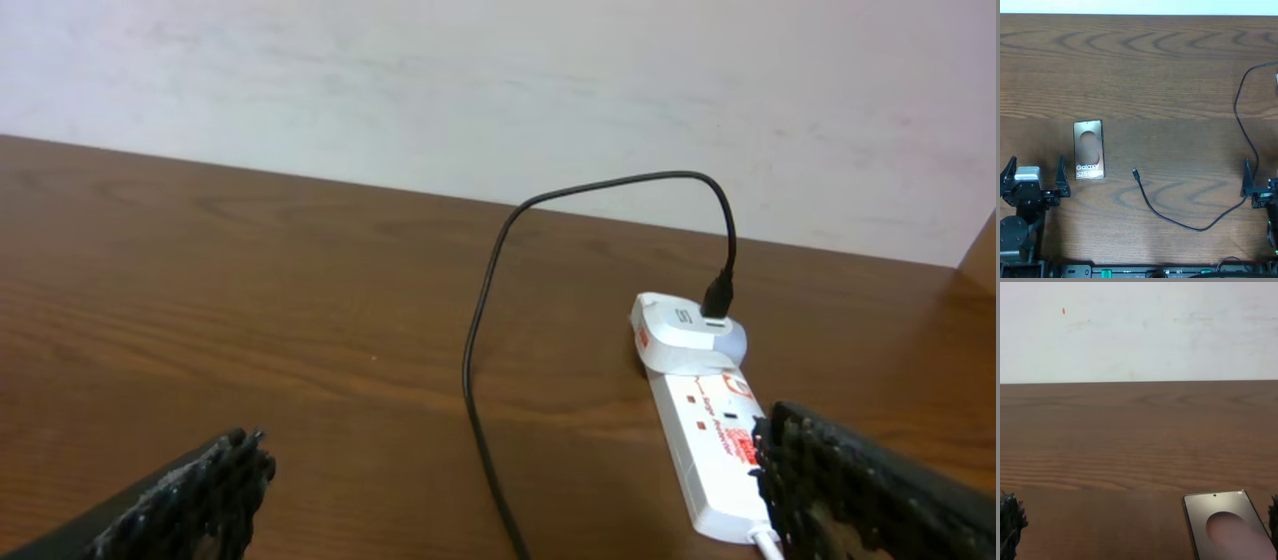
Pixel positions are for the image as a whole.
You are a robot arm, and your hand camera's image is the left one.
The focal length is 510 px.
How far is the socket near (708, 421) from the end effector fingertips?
Looks like 25.1 centimeters.

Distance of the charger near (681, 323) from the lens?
It's about 33.5 centimeters away.

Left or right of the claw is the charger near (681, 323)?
Pretty sure it's right.

